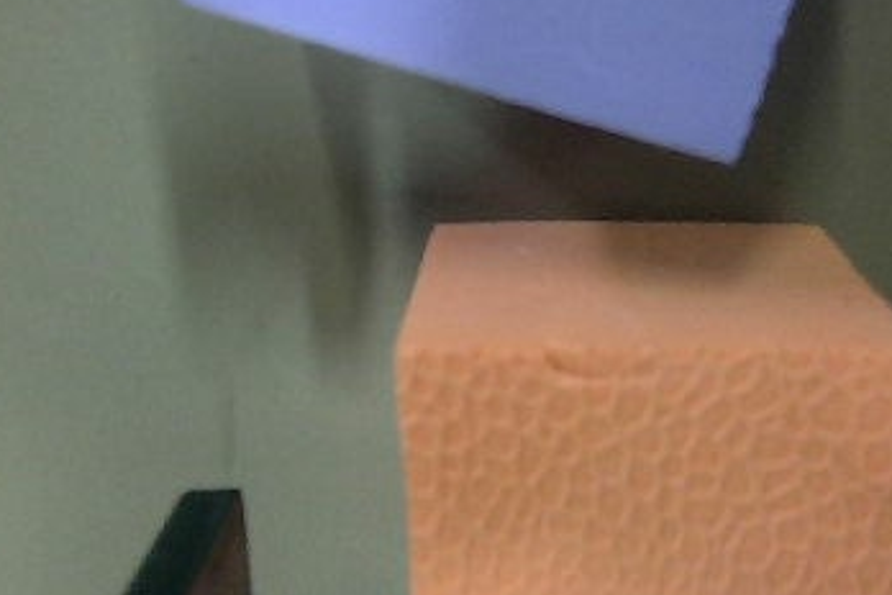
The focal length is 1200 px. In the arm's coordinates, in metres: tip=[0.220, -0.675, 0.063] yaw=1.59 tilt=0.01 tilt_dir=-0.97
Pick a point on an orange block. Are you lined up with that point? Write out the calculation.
Orange block: pixel (667, 424)
Spot straight below the gripper: (606, 513)
Gap right in the image ≈ 0.005 m
Gap up in the image ≈ 0.022 m
Image right, in the arm's axes = (cos(yaw), sin(yaw)) = (cos(1.59), sin(1.59)) = (-0.019, 1.000)
Image up, in the arm's axes = (-sin(yaw), cos(yaw)) = (-1.000, -0.019)
Move = gap right × image right + gap up × image up = 0.005 × (-0.019, 1.000) + 0.022 × (-1.000, -0.019) = (-0.022, 0.005) m
Goal = tip + move = (0.220, -0.675) + (-0.022, 0.005) = (0.198, -0.670) m
Length of the move = √((-0.022)² + 0.005²) = 0.023 m
Lined up (within 0.02 m)? 0.023 ≥ 0.02, so no
